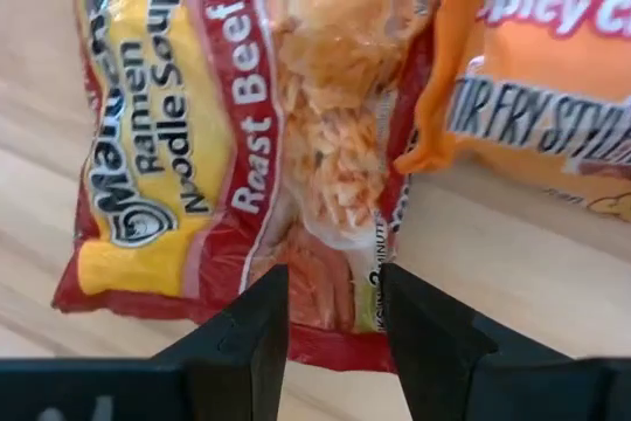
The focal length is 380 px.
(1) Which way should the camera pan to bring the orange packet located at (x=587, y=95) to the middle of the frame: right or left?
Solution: right
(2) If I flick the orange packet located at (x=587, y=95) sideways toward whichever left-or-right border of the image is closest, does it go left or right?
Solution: right
